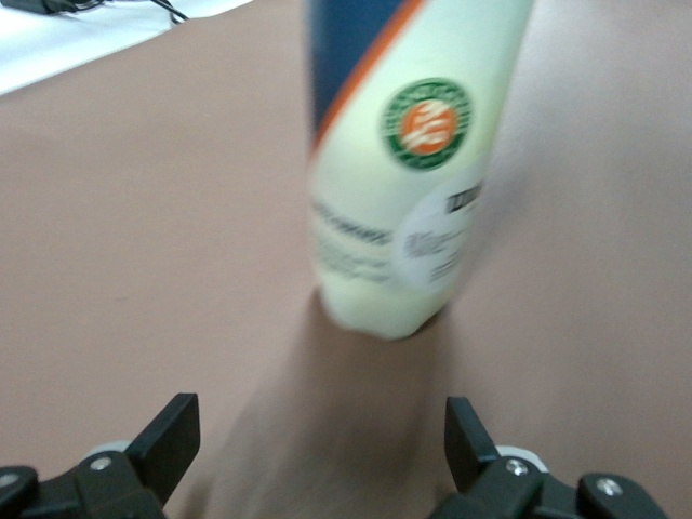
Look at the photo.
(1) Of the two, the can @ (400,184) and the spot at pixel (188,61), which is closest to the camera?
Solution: the can @ (400,184)
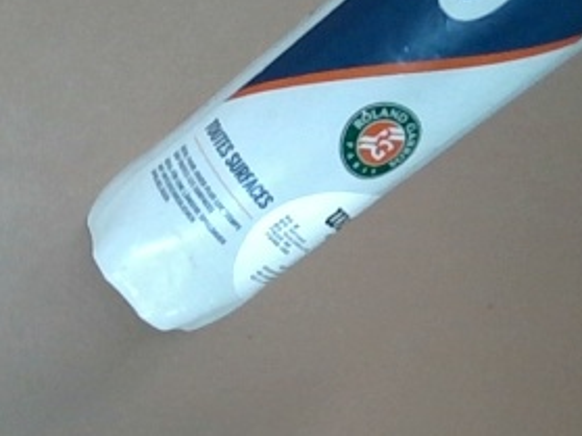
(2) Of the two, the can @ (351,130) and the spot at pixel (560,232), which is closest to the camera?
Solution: the can @ (351,130)
